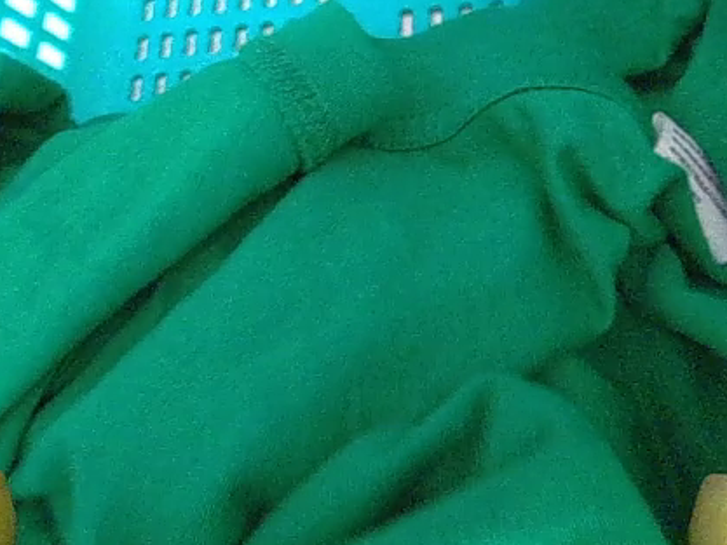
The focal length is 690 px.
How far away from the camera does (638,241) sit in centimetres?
13.7

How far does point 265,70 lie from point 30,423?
0.272 ft

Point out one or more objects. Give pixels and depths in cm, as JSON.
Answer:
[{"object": "inside-out t-shirt", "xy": [365, 349], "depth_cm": 11.6}]

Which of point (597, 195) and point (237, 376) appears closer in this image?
point (237, 376)

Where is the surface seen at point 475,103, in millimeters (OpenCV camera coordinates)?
(23, -35, 142)

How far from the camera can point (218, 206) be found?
5.23 inches

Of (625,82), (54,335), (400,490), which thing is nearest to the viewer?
(400,490)

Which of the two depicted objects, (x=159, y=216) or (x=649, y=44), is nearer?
(x=159, y=216)

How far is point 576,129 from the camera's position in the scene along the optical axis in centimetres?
13.3

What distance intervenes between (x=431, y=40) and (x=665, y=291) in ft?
0.253

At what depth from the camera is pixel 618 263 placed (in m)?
0.135

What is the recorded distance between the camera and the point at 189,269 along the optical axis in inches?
5.35

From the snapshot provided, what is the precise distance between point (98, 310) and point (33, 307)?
0.013 m

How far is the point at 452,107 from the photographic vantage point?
5.66 inches

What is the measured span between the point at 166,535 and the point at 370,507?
3.3 cm

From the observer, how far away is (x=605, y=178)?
13.2 cm

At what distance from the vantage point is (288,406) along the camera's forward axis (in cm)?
11.0

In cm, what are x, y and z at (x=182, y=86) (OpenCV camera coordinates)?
(-3.9, -4.0, 14.4)
